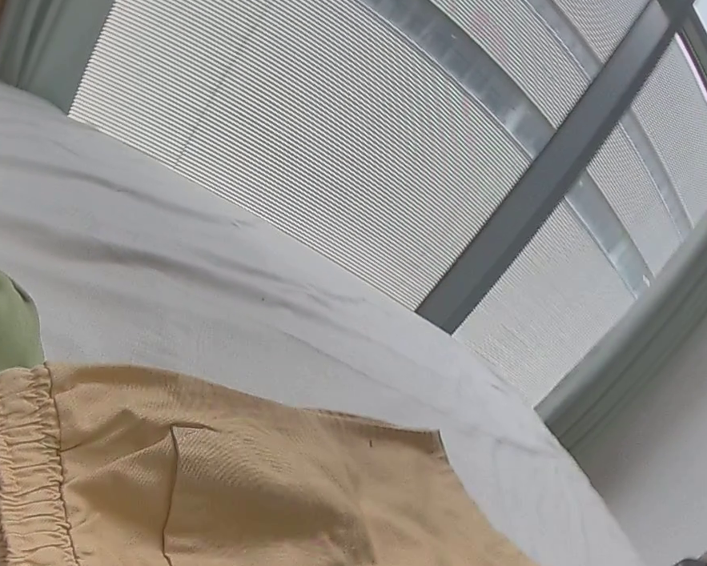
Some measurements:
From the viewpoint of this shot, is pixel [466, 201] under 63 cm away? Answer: No.
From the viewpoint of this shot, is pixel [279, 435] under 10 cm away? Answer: No.
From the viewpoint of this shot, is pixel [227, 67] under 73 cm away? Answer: No.
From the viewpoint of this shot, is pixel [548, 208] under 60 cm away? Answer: No.
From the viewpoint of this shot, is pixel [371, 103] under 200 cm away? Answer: Yes.
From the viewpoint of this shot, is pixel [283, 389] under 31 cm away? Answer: No.
